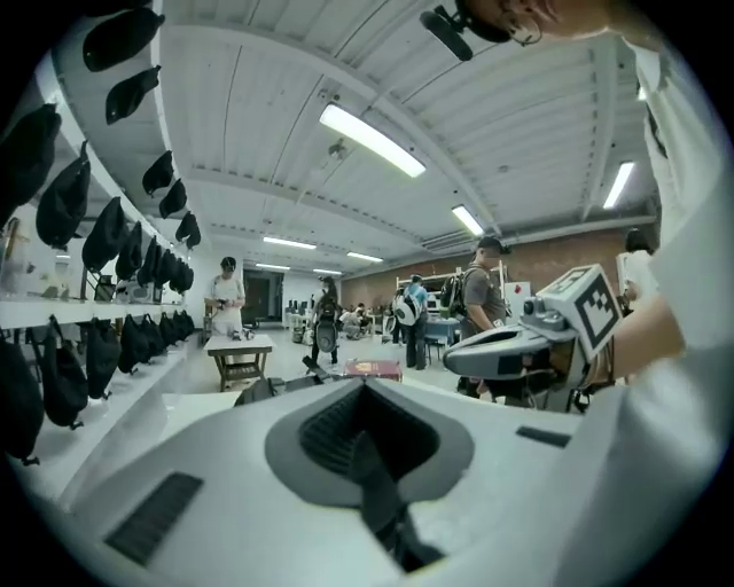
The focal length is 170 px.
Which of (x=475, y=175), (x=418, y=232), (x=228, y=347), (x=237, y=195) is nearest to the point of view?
(x=228, y=347)

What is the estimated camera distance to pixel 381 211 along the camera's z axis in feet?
10.311

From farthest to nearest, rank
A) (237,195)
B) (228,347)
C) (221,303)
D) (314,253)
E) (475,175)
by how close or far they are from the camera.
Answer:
(314,253) > (237,195) > (475,175) > (221,303) > (228,347)

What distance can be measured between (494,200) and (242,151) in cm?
389.1

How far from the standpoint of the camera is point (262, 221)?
3304 millimetres

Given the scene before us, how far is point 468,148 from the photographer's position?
1513 mm

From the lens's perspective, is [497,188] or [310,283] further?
[310,283]

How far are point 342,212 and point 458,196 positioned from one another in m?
2.040

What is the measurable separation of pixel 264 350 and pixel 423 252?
430.1 cm

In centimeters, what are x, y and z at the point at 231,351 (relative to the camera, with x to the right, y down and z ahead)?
(-124.0, 52.7, 130.7)

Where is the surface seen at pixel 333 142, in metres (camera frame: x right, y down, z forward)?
(-0.379, -1.727, 1.581)

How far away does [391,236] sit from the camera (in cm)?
419.1

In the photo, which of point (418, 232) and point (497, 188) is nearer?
point (497, 188)

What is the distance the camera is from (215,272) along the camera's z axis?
3.881 m

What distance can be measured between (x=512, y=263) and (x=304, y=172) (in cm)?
454.5

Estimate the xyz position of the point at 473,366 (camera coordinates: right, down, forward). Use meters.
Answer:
(0.101, 0.068, 0.142)

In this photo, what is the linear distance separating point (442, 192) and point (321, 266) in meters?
3.935

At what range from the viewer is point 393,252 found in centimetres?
484.6

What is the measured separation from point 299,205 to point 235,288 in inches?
72.39

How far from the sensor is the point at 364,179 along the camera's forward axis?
7.375 ft

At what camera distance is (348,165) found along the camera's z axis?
1.960 metres

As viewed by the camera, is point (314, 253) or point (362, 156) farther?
point (314, 253)

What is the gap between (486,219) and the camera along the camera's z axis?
106.77 inches
